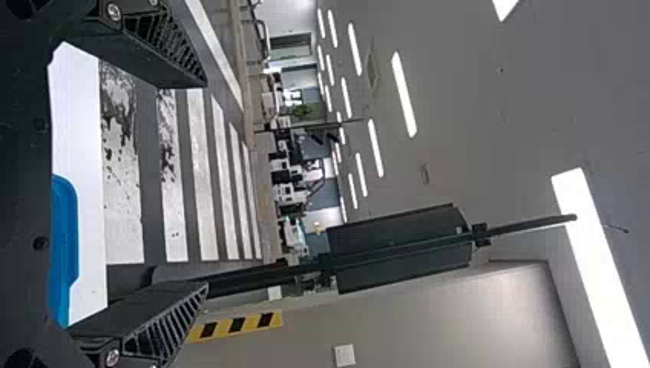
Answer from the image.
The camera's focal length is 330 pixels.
nearest pick (the spot at 152,189, the spot at 385,181) ... spot at 152,189
greater camera distance (the spot at 572,272, the spot at 235,177) ... spot at 235,177
camera range to the spot at 338,247 (cm) ... 166
the spot at 543,46 depth value (cm) ... 206
